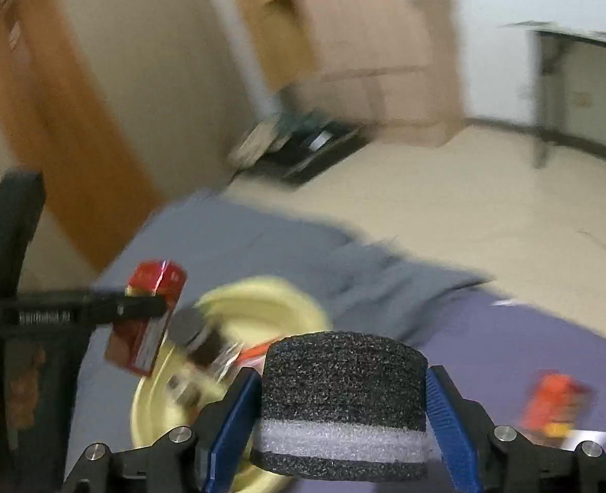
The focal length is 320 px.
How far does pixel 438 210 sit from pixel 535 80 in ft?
3.566

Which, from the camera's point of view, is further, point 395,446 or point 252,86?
point 252,86

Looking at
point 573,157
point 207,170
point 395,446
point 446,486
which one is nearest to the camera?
point 395,446

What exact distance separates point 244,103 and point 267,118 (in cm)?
19.8

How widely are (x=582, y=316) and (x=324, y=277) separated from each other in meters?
0.816

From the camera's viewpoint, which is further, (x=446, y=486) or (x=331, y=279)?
(x=331, y=279)

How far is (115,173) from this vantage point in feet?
4.705

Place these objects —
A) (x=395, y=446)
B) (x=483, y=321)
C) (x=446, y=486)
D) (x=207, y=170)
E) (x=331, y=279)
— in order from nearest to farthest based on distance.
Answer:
(x=395, y=446), (x=446, y=486), (x=483, y=321), (x=331, y=279), (x=207, y=170)

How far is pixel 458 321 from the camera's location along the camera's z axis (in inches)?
12.62

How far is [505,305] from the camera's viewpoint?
0.308 m

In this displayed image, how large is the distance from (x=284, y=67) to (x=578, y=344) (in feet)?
7.385

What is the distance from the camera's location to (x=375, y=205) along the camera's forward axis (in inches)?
53.70

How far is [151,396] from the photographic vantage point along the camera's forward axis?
1.166 ft

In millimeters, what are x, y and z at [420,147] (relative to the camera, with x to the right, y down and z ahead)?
(657, -587, 1675)

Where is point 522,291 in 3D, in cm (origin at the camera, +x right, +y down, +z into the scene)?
(66.4, 12.0, 78.7)

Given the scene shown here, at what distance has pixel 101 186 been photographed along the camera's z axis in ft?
4.606

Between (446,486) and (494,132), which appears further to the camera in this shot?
(494,132)

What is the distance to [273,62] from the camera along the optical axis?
1.924 m

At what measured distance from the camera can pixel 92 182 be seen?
1.359m

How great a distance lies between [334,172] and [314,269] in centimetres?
137.0

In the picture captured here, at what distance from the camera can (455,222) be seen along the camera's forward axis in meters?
1.116

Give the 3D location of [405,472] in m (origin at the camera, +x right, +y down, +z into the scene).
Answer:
(0.032, 0.073, 0.079)

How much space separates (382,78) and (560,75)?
1.019m
